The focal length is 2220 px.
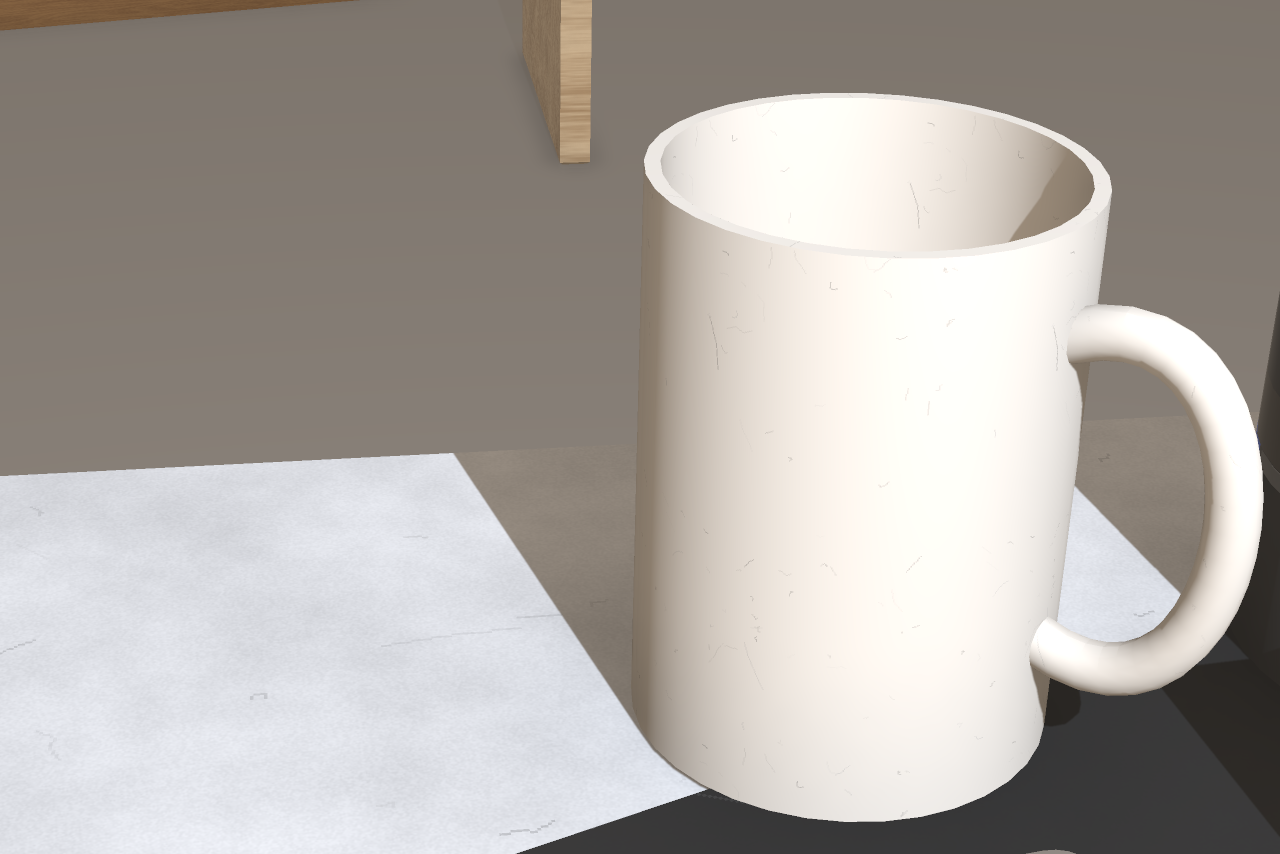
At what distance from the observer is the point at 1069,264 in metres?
0.38

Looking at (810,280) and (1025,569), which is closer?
(810,280)

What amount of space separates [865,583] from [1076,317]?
0.06 metres

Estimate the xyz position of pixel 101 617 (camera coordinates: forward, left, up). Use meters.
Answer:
(0.473, 0.115, -0.041)

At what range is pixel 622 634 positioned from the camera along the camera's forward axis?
47.2 cm

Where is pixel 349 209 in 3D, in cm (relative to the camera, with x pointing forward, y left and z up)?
(292.0, 38.3, 28.7)

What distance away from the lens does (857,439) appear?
37.7cm

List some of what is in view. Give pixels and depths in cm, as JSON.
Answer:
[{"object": "mug", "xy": [887, 451], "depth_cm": 37.8}]

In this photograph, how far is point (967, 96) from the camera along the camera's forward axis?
3388 millimetres

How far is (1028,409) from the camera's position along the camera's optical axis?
384 millimetres

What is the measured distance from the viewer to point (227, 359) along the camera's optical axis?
8.226 ft

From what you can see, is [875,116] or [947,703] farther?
[875,116]

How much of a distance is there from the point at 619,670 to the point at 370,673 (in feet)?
0.17

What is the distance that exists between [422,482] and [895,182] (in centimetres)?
14.9

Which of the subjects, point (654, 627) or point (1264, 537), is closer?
point (654, 627)

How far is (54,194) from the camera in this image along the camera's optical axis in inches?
115.92

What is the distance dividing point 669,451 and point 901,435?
46mm

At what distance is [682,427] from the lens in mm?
395
